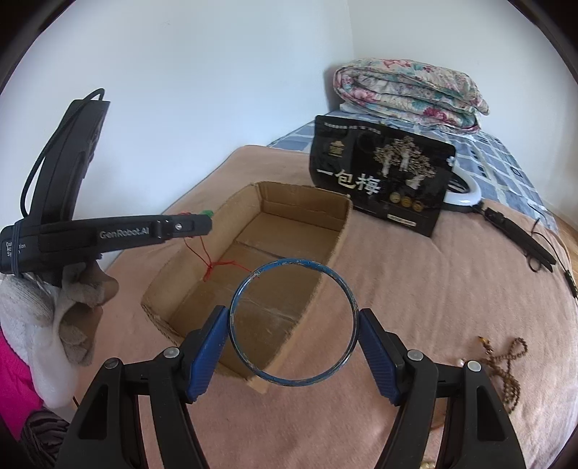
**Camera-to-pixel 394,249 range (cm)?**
29.9 cm.

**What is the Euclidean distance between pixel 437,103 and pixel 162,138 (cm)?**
105.8 cm.

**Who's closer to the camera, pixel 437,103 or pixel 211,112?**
Pixel 211,112.

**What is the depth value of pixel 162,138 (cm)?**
37.9 cm.

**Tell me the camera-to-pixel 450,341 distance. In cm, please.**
19.4 cm.

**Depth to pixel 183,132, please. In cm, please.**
41.8 cm.

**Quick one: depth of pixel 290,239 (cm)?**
32.9 cm.

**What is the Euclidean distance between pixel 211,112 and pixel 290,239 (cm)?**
40.8 cm.

